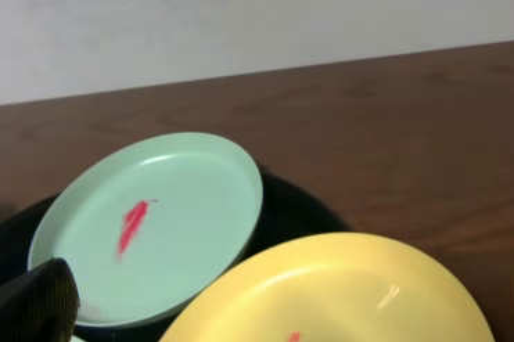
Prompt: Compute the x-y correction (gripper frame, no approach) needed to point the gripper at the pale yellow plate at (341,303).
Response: Right by 3.3 centimetres, down by 13.5 centimetres.

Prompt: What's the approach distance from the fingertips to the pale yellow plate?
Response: 12.5 centimetres.

